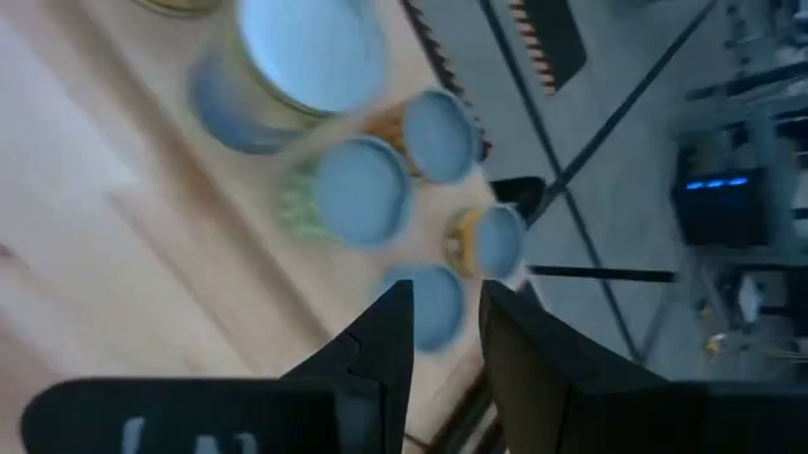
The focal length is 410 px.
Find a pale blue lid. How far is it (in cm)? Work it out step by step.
Position in the image: (362, 189)
Edges: (342, 144), (385, 244)
Span in the image = √((385 − 342)² + (244 − 144)²) = 109 px
Physical span ≈ 6.2 cm
Distance from the camera = focal length × physical span / span in the image = 410 × 6.2 / 109 = 23.3 cm
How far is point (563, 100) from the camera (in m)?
2.062
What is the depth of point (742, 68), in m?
3.179
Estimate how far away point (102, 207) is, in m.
0.240
